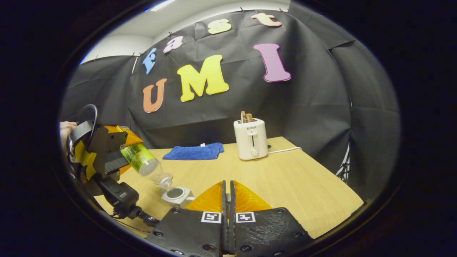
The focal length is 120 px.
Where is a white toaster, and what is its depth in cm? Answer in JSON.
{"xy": [250, 130], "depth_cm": 44.7}
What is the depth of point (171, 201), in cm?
18.3
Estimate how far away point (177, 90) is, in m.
0.791
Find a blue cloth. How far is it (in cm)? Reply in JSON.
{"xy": [191, 152], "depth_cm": 64.8}
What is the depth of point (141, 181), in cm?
36.7
